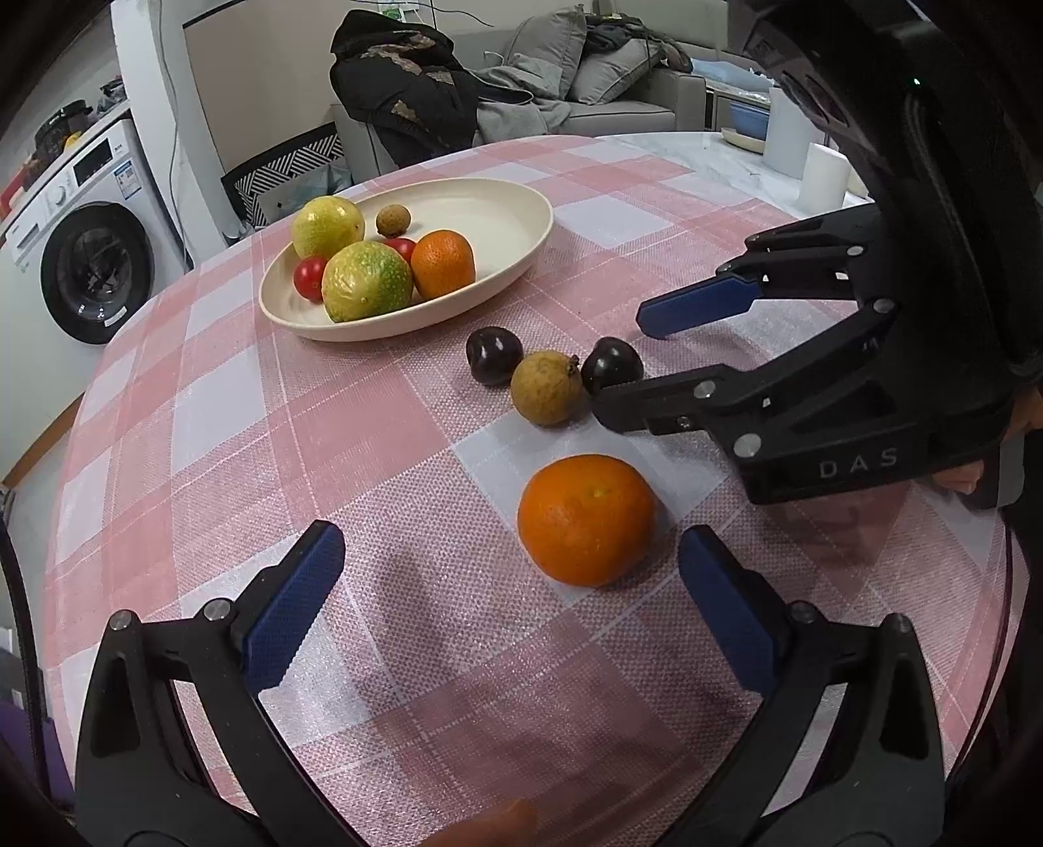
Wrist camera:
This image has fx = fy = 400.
From the camera's view, to catch the tan round fruit @ (545,384) before it topples sideways into the paper roll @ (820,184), put the support on its left or right side?
Options: right | left

right

Which of the image's two halves, left or right, should you print if you want the paper roll out of the print?
Options: left | right

left

